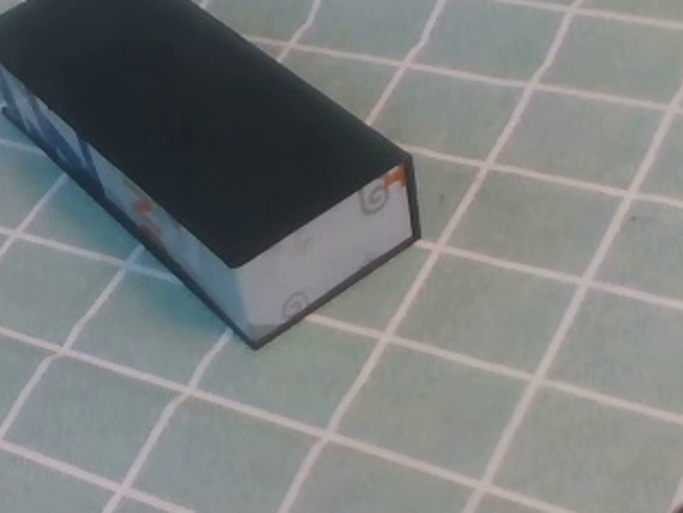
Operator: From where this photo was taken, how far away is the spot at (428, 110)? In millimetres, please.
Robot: That's 488mm.
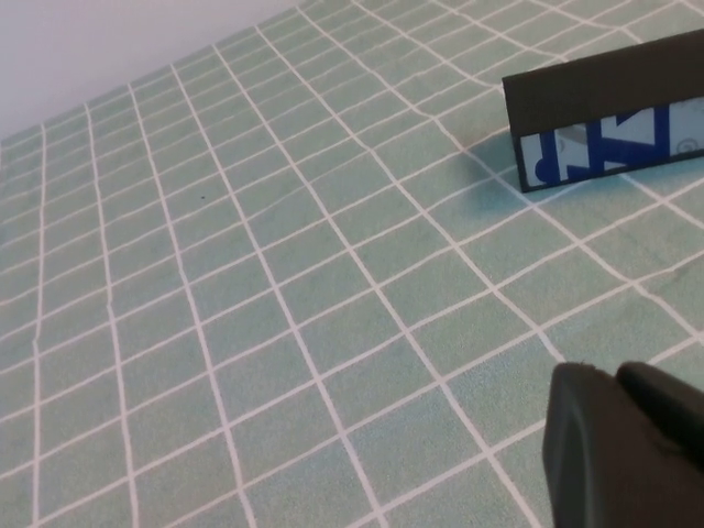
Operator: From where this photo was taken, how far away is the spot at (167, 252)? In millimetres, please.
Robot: That's 440mm.
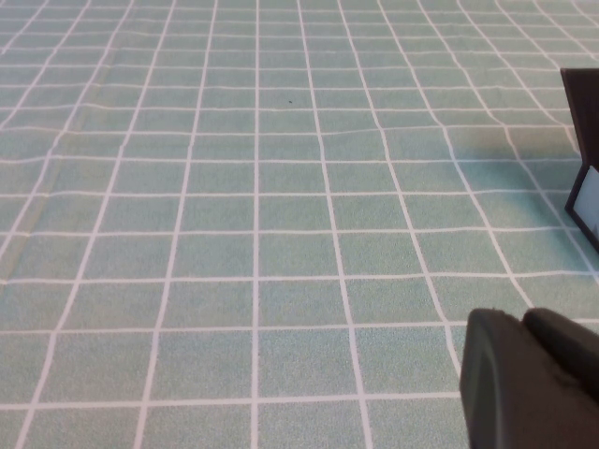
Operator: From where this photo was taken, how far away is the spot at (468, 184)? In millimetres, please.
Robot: That's 389mm.
